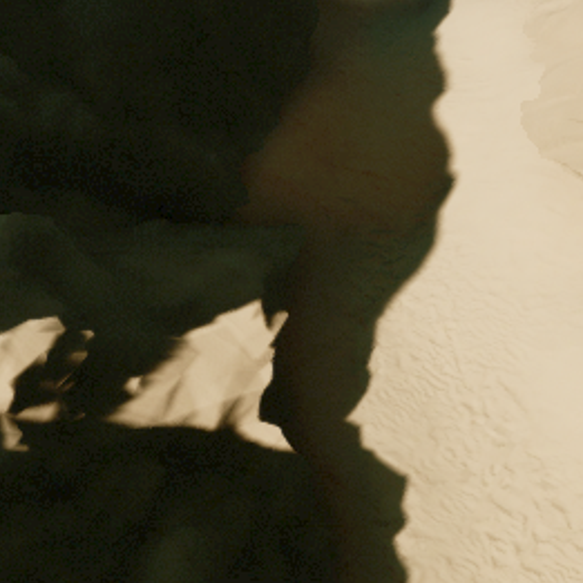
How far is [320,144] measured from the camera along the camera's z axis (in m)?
25.6

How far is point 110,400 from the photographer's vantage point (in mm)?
15379

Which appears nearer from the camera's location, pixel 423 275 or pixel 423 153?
pixel 423 275

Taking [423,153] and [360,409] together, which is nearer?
[360,409]

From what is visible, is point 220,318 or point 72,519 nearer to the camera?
point 72,519

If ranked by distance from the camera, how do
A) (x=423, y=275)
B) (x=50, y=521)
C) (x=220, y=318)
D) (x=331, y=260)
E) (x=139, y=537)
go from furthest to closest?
1. (x=331, y=260)
2. (x=423, y=275)
3. (x=220, y=318)
4. (x=139, y=537)
5. (x=50, y=521)

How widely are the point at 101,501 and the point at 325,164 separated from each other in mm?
14992

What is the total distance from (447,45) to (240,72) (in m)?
8.36

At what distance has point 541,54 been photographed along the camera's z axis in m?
23.0

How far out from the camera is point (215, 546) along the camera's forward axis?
1363cm

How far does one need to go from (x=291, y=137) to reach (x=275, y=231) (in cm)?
494

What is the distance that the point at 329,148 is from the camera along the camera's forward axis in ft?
83.9

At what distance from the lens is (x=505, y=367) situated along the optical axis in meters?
18.4

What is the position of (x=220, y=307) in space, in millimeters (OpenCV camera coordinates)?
(-1674, 311, 18052)

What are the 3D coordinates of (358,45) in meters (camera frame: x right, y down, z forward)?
(2.90, -10.40, 29.16)

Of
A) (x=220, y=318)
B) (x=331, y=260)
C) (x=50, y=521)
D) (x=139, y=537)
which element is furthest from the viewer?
(x=331, y=260)

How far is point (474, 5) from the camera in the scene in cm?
2765

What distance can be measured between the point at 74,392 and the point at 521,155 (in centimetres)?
1448

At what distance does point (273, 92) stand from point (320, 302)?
30.7ft

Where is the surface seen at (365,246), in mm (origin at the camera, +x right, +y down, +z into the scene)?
(2515, -1542, 23318)

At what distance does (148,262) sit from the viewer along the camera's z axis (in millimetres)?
19382

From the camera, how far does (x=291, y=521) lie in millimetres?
15386

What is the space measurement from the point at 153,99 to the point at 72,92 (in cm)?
263
